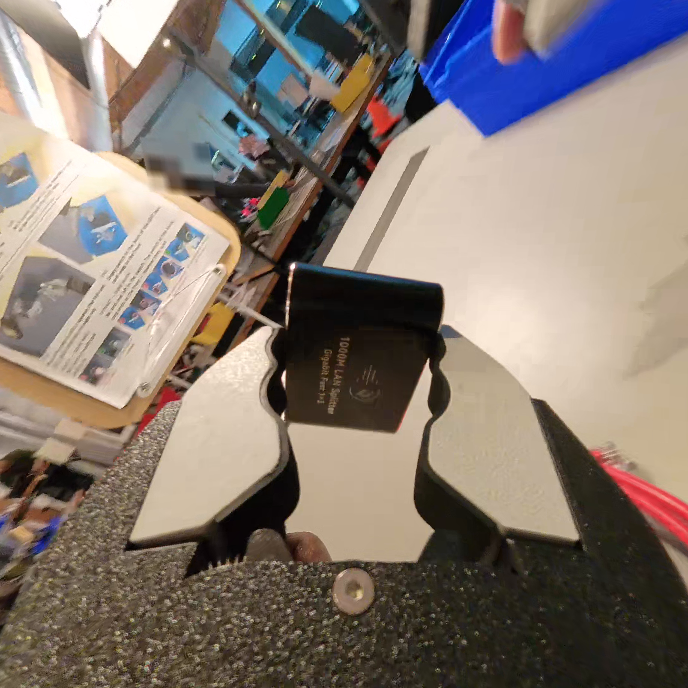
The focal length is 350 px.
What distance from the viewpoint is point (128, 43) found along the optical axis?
0.549m

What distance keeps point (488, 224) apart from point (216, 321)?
5.911ft

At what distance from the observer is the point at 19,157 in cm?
48.5

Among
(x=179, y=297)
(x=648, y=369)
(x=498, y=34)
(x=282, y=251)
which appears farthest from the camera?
(x=282, y=251)

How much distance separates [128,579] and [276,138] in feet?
2.574

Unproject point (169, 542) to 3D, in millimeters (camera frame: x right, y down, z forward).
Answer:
(-30, 34, 60)

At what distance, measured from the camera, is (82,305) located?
469mm

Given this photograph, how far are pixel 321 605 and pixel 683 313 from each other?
0.231m

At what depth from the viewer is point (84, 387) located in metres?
0.465

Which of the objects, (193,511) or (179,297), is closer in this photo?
(193,511)

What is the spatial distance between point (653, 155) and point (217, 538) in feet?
1.137

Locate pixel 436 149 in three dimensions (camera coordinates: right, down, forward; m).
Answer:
(0.146, -0.303, 0.545)

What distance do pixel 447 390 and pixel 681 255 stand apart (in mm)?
204

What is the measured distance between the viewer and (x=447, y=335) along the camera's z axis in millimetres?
117

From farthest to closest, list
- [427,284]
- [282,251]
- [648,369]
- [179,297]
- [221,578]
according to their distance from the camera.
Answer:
[282,251], [179,297], [648,369], [427,284], [221,578]

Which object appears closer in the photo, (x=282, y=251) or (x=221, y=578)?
(x=221, y=578)

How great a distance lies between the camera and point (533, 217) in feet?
0.991

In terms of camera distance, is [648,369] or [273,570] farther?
[648,369]

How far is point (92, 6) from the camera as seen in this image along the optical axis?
526 millimetres

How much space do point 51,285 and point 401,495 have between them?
50.4cm

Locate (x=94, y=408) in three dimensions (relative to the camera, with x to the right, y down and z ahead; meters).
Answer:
(-0.331, 0.087, 0.470)

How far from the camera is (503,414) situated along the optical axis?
0.084 meters

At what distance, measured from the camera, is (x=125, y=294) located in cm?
48.6
